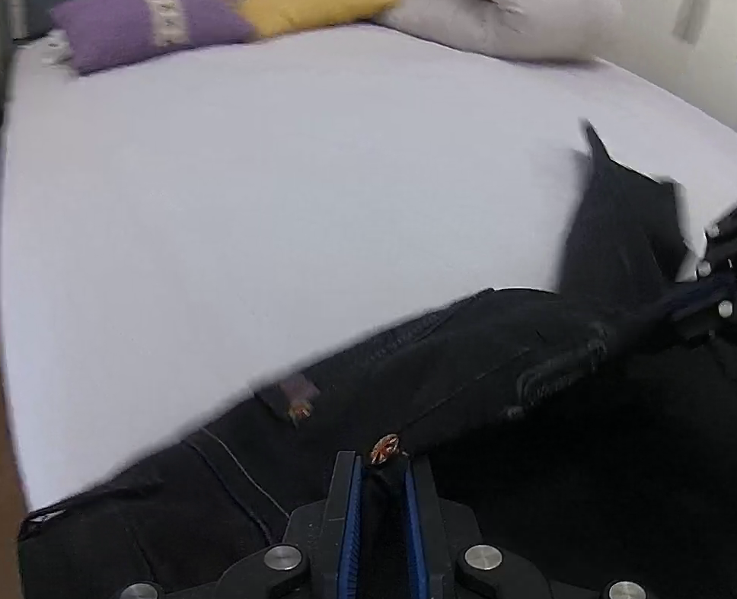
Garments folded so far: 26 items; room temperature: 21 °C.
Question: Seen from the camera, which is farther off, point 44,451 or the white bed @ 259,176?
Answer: the white bed @ 259,176

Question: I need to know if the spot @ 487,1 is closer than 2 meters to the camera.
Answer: yes

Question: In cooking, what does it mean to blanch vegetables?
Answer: Boil briefly, then cool in ice water

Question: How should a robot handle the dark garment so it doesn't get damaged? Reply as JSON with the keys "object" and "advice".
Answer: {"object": "dark garment", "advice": "Grip a thick part of the fabric firmly, lift it slowly, and avoid pulling hard on the button or seams."}

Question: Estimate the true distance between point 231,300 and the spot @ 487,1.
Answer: 1.002 meters

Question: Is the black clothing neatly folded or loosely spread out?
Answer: Loosely spread out

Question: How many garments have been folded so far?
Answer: So far, 26 items have been folded.

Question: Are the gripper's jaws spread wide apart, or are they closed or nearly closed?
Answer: Nearly closed

